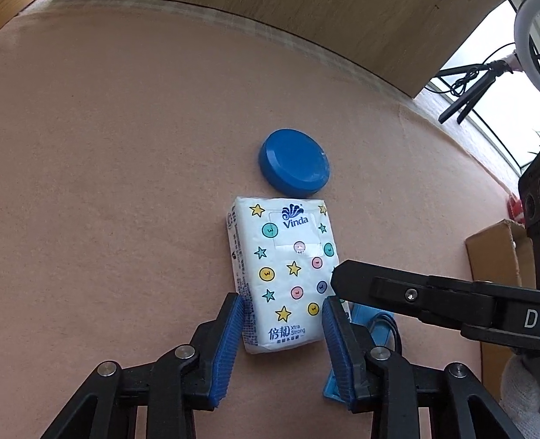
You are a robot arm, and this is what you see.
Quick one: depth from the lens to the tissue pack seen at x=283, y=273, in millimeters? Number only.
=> 118
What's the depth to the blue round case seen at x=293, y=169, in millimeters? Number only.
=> 169
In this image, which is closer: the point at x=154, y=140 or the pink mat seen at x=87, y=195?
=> pink mat seen at x=87, y=195
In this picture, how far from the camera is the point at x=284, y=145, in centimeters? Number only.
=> 17.3
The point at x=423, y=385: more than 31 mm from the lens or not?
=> yes
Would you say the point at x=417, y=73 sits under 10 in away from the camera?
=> no
